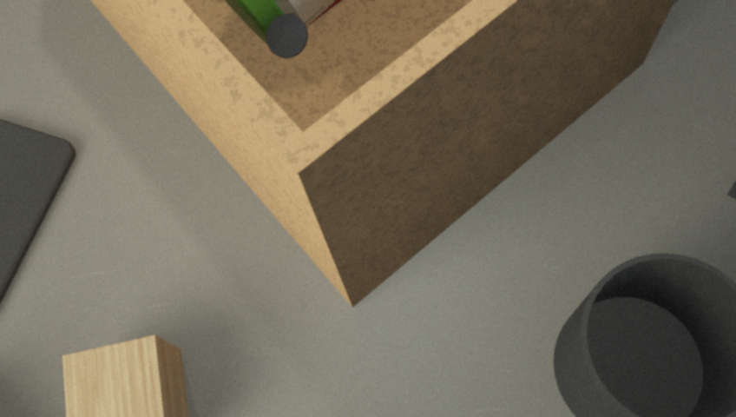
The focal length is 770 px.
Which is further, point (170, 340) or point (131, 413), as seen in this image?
point (170, 340)

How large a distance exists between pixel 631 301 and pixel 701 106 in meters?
0.147

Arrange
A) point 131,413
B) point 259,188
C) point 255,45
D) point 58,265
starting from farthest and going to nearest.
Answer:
point 255,45 → point 58,265 → point 259,188 → point 131,413

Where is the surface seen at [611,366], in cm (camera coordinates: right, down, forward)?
(14.5, 9.4, 45.6)

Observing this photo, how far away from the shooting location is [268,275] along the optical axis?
1.623ft

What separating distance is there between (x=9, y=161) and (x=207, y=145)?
13.6cm

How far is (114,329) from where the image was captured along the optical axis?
1.607 ft

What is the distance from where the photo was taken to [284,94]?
53.6 centimetres

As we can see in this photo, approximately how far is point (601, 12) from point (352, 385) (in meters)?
0.255

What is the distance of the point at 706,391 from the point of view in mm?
437

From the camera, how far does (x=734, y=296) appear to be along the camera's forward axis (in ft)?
1.269

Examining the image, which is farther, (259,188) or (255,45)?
(255,45)

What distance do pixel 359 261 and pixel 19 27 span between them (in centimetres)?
34.4

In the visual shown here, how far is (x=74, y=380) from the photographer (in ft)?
1.412

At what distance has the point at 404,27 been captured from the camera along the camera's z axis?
1.797ft

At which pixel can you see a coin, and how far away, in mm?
(286, 36), 387 mm

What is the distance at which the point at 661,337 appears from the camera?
45.9cm

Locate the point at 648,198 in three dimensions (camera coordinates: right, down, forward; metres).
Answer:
(0.181, -0.006, 0.494)
